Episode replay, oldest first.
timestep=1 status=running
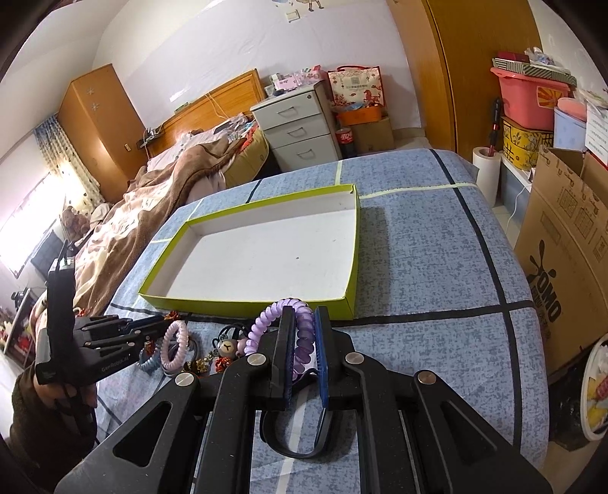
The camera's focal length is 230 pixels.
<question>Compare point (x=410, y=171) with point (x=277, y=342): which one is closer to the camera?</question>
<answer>point (x=277, y=342)</answer>
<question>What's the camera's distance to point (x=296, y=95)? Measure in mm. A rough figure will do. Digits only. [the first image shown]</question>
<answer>1048</answer>
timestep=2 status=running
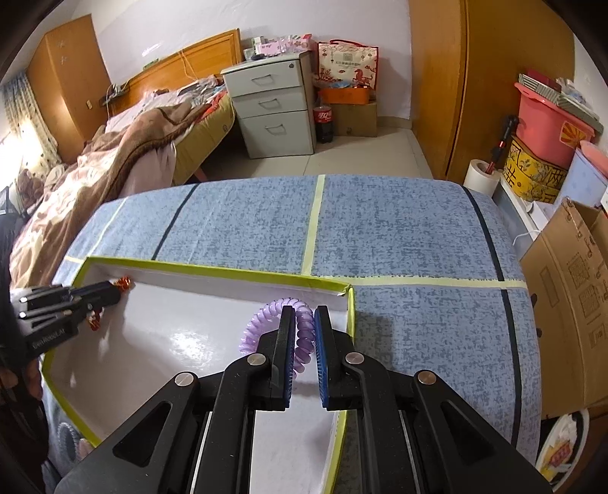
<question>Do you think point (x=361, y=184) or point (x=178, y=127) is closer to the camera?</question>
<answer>point (x=361, y=184)</answer>
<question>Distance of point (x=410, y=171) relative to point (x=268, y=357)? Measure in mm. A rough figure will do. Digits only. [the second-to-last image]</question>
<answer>302</answer>
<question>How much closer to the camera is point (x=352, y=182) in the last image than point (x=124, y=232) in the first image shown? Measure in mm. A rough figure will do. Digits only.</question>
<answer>614</answer>
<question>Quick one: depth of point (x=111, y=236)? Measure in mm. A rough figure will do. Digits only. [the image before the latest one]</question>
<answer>924</answer>
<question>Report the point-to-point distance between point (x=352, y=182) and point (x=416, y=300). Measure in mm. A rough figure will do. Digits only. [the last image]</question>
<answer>130</answer>
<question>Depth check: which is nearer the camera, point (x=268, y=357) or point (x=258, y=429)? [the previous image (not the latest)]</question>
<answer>point (x=268, y=357)</answer>
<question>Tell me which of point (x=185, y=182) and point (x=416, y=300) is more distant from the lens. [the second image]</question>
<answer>point (x=185, y=182)</answer>
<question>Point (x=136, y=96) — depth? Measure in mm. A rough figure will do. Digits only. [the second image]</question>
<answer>1240</answer>
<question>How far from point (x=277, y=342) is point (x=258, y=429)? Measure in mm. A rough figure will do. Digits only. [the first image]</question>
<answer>108</answer>
